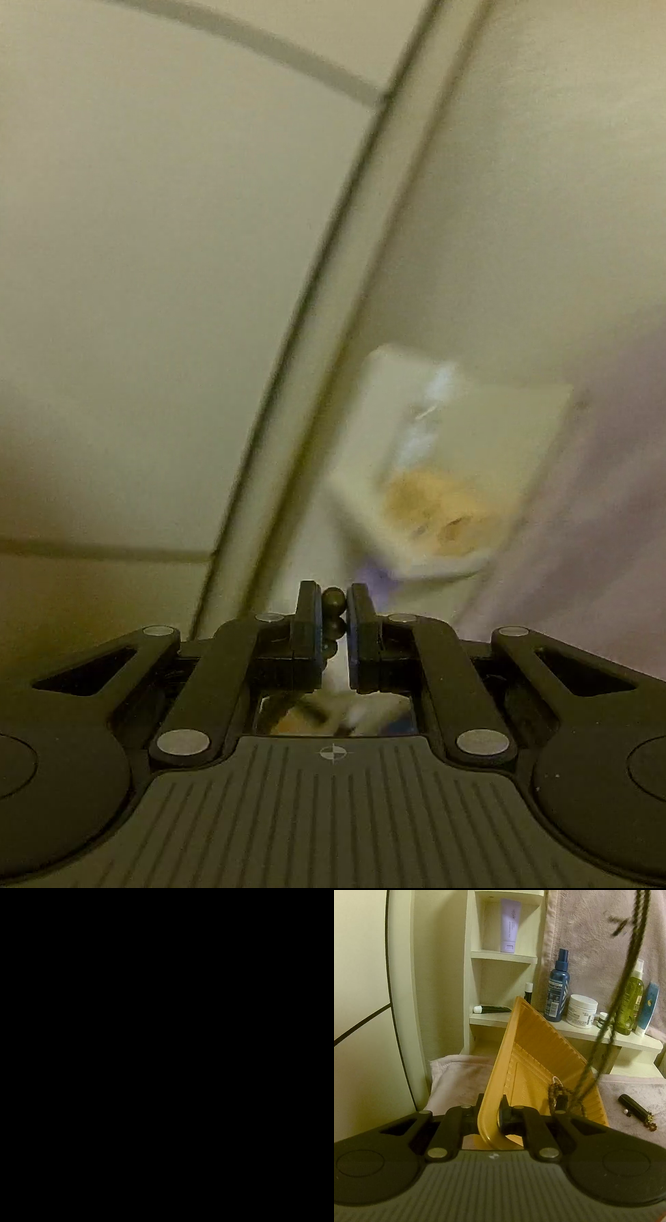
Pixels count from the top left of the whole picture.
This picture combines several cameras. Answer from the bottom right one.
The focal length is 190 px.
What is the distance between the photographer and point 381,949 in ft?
1.031

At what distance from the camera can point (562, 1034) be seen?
0.366m

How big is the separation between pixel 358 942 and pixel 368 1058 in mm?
254

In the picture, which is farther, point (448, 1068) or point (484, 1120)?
point (448, 1068)

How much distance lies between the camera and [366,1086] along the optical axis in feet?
1.172

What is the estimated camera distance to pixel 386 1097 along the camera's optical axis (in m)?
0.443

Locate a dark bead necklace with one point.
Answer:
[627,974]

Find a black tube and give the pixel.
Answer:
(633, 1107)

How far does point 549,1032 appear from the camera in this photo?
0.325m

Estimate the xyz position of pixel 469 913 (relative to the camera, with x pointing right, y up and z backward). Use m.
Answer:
(-0.049, 0.239, -0.252)

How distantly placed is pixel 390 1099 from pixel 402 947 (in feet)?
1.315

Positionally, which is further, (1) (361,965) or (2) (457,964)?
(2) (457,964)

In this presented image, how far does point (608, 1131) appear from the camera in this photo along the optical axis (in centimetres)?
6.8

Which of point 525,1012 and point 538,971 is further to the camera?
point 538,971

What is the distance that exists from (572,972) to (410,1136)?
407 millimetres

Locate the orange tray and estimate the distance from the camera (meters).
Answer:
(539, 1053), 0.347 meters

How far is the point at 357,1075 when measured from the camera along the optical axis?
0.321 metres

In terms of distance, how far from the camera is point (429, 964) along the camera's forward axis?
1.317 ft

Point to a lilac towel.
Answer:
(646, 1091)

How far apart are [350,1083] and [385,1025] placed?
171 mm

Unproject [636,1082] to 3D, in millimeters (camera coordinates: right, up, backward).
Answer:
(339, -68, -380)
